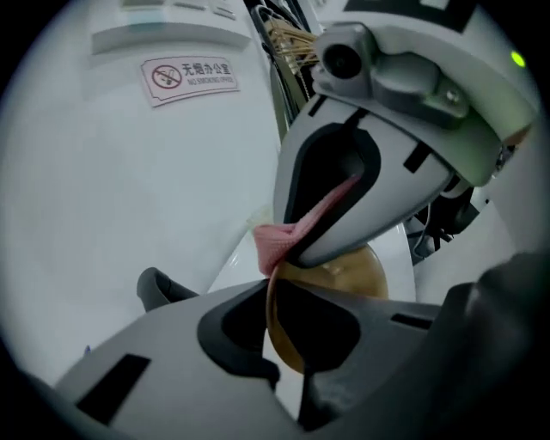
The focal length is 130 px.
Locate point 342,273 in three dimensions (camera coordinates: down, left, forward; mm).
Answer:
(59, -73, 121)

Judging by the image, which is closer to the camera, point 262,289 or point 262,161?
point 262,289

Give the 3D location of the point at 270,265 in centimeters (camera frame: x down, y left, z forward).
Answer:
(3.2, 0.2, 8.2)

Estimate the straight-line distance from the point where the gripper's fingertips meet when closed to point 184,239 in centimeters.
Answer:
23.4

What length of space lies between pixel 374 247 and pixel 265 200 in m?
0.36

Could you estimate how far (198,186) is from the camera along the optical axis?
0.26 metres

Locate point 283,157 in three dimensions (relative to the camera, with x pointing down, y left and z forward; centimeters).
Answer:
(-5.1, -0.8, 10.4)

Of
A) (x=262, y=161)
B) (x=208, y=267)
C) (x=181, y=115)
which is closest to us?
(x=181, y=115)

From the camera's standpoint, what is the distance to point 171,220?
21.5cm

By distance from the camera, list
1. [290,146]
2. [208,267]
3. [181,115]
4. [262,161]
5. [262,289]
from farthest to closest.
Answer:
[262,161]
[208,267]
[181,115]
[290,146]
[262,289]

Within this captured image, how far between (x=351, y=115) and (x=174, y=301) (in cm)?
25.7

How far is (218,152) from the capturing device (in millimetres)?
281

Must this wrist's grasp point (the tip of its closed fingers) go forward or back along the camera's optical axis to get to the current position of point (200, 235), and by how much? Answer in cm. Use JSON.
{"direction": "forward", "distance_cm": 16.2}

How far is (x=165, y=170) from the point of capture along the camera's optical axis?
19.2cm

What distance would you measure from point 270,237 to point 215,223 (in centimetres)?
25.6

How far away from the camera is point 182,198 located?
0.23m

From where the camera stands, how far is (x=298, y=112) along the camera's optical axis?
0.38 metres

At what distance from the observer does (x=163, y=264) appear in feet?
0.67

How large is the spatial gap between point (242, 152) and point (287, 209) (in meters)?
0.32

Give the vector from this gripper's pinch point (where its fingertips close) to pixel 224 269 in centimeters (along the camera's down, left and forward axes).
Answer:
(7.7, 12.9, 19.2)

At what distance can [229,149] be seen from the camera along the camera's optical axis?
305mm

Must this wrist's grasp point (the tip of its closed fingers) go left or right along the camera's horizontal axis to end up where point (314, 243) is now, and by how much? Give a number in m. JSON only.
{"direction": "right", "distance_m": 0.020}

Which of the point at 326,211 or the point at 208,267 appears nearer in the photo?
the point at 326,211

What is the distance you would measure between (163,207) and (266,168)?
0.34 m

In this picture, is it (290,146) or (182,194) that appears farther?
(182,194)

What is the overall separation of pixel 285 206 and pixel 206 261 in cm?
28.0

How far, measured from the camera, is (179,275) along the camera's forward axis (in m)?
0.23
